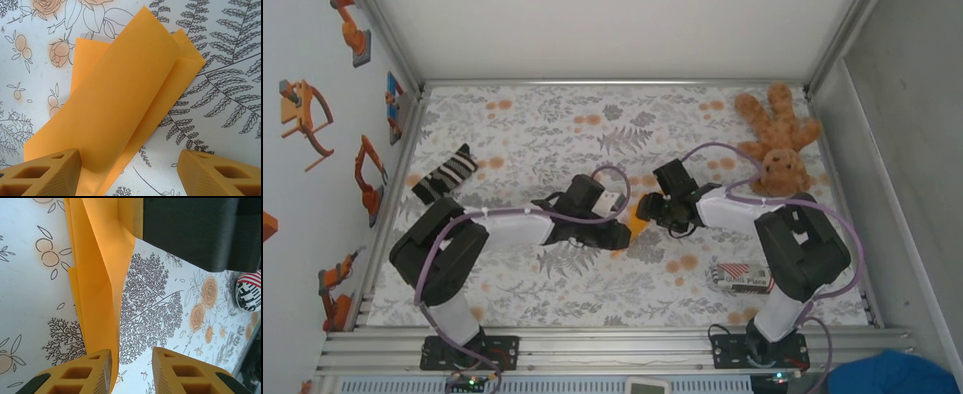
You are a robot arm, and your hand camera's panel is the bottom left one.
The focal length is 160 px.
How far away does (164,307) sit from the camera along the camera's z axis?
154 mm

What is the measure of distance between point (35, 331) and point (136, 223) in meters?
0.08

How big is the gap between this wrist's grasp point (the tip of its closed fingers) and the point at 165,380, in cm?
3.4

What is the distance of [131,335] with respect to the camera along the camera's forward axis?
131 millimetres

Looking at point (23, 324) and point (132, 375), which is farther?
point (132, 375)

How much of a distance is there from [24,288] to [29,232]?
0.03m

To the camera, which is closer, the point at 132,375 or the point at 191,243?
the point at 191,243

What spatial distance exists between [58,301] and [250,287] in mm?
247

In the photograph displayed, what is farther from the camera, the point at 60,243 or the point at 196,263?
the point at 60,243

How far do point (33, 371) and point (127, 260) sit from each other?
0.302 ft

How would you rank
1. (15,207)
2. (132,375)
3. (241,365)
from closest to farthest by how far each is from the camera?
(15,207) → (132,375) → (241,365)

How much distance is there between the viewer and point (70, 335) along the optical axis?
0.336 feet

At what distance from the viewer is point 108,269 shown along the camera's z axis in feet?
0.36

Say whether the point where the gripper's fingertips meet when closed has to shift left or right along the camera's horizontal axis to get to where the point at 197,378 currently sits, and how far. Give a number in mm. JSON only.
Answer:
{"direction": "right", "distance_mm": 24}

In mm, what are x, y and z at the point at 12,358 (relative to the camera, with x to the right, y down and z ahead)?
(-62, 33, 85)

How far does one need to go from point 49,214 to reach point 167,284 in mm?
110

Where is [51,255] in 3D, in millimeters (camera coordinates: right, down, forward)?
(-46, -24, 94)

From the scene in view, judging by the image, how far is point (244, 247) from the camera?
5.7 cm

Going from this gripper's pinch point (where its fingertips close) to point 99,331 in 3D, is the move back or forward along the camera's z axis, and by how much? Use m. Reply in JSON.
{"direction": "forward", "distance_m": 0.018}

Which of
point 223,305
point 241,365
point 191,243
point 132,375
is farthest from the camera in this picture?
point 241,365

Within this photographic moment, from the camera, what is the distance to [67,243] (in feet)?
0.33

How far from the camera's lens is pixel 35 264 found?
90 millimetres

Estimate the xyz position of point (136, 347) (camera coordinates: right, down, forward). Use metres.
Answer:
(0.006, 0.043, 0.134)

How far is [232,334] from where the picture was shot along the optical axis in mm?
250

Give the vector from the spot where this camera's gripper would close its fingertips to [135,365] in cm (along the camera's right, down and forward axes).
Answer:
(0.4, 2.4, 4.1)

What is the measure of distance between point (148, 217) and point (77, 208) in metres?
0.06

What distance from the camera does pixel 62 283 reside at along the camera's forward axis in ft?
0.32
